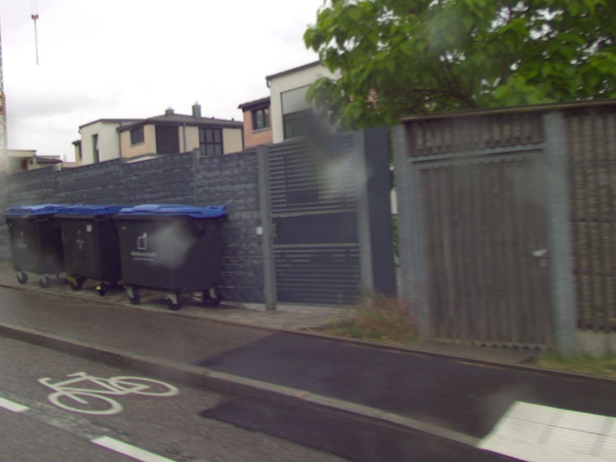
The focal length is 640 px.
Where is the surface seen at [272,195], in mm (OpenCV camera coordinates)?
(-485, -455, 8406)

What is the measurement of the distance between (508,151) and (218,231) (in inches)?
146

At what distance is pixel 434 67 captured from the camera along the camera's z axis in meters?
9.47

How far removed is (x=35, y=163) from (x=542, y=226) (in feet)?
242

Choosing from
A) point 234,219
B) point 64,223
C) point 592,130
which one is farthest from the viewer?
point 64,223

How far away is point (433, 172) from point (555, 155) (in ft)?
3.97

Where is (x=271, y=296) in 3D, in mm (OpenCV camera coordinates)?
(-492, 829, 8392)

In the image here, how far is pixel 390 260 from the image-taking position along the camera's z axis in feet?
24.4

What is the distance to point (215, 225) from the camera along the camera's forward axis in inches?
331

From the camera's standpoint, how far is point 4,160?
227 ft

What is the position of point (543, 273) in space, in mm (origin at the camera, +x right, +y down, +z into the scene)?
(2321, 398, 6741)

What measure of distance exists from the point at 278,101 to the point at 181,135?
16.2 metres

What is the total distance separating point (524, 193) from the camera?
6.82m

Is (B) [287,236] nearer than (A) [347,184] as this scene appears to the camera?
No

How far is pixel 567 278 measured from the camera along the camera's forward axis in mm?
6610

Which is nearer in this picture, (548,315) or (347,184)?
(548,315)

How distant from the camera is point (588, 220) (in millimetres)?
6502

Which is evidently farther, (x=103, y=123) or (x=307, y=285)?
(x=103, y=123)

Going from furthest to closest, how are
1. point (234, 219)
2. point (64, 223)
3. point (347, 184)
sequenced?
point (64, 223) → point (234, 219) → point (347, 184)

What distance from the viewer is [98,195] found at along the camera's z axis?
10857 millimetres

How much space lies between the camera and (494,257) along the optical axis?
6.93 metres

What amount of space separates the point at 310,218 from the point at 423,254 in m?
1.47

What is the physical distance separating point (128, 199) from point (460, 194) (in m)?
5.59
